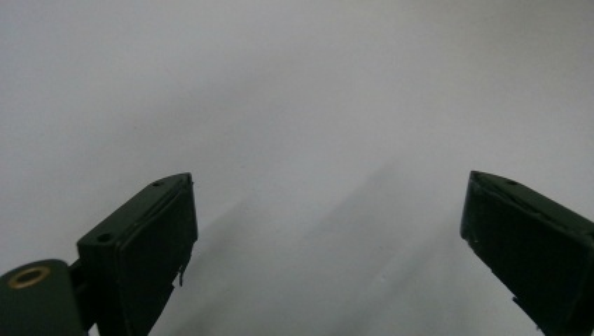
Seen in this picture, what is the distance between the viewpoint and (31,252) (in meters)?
0.109

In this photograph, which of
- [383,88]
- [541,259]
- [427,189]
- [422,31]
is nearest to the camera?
[541,259]

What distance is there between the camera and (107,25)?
161mm

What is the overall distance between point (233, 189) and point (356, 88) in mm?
79

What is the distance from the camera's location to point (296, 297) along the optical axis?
4.25 inches

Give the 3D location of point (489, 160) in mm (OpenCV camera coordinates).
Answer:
(88, -4, 138)

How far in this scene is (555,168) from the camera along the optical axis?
0.452ft

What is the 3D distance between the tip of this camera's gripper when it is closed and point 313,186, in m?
0.014

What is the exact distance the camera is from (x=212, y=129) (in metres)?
0.137

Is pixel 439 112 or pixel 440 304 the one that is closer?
pixel 440 304

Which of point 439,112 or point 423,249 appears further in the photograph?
point 439,112

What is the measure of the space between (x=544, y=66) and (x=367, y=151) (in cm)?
12.0

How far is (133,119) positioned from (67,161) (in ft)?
0.102

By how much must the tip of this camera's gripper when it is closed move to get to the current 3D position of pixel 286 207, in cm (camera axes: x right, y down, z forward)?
(-1.4, 0.8, 0.9)

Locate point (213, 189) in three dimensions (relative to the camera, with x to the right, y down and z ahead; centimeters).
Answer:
(-3.4, 0.9, 12.4)

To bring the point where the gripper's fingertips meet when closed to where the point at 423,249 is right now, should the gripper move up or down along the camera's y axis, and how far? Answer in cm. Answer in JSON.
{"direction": "down", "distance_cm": 2.4}

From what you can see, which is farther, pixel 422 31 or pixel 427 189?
pixel 422 31

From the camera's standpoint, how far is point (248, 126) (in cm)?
13.8

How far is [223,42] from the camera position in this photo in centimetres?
16.0

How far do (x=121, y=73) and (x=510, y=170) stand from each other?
18.9 cm

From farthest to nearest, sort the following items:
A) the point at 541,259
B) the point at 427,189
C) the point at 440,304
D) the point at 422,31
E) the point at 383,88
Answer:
the point at 422,31, the point at 383,88, the point at 427,189, the point at 440,304, the point at 541,259

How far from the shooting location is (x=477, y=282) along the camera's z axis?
0.114 metres

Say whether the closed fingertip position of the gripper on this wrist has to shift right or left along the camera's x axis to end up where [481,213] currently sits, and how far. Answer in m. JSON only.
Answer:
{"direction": "right", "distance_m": 0.040}

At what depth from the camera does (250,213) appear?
0.121 meters

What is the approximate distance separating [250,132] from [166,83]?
5.0 cm

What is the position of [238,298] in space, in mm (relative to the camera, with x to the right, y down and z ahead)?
(-21, 46, 107)

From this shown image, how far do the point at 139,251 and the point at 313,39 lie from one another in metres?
0.141
